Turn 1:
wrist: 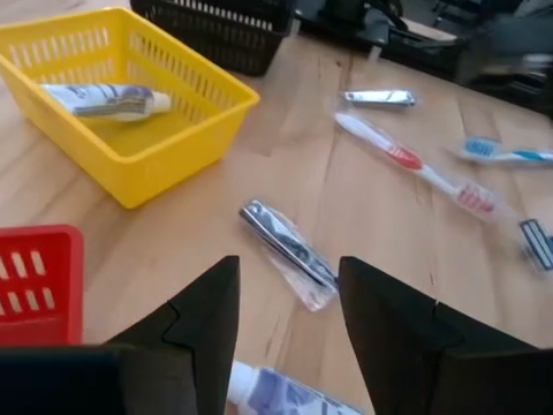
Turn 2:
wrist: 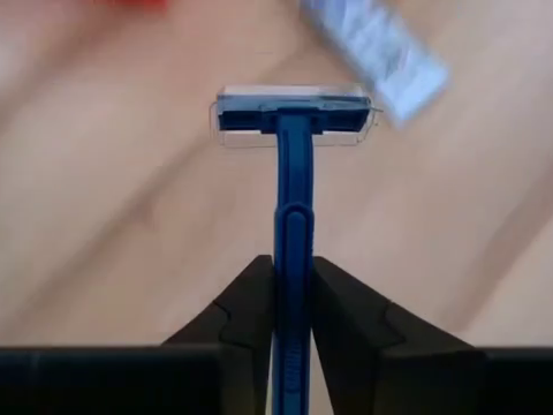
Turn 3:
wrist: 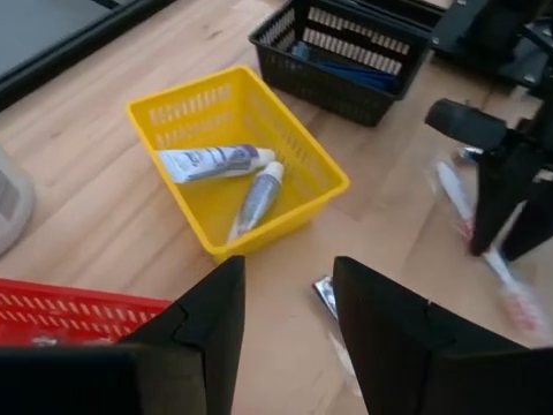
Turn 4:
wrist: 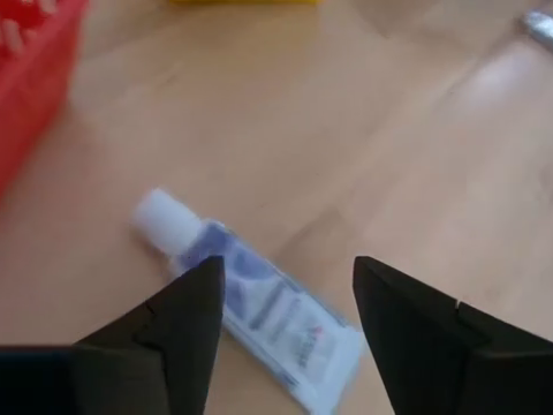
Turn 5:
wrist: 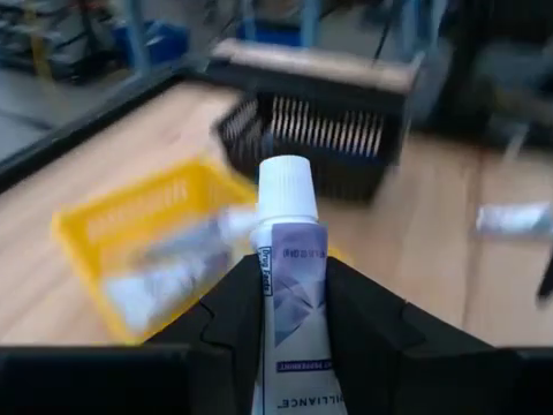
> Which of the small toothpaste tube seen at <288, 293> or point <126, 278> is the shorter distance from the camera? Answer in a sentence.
Pretty sure it's the small toothpaste tube seen at <288, 293>.
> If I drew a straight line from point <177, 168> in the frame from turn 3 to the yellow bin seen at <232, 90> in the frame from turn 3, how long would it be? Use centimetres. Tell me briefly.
roughly 10cm
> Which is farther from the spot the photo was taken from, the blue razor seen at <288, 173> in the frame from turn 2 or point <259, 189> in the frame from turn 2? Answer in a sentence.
Point <259, 189> in the frame from turn 2 is more distant.
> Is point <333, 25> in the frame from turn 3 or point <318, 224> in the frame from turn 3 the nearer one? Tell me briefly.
Point <318, 224> in the frame from turn 3.
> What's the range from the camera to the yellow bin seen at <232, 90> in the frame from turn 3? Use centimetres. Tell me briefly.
Around 33cm.
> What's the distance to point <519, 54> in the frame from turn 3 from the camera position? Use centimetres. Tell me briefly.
Looks like 43cm.
